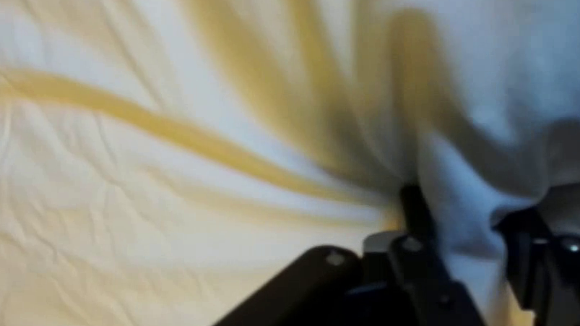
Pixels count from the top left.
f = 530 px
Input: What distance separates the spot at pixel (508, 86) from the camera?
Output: ~120 millimeters
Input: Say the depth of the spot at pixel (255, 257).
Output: ~178 millimeters
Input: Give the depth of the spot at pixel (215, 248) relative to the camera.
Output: ~185 millimeters
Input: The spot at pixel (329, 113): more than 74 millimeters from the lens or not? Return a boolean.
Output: true
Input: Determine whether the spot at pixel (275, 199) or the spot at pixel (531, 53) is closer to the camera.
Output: the spot at pixel (531, 53)
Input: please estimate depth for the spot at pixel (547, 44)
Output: ~116 millimeters
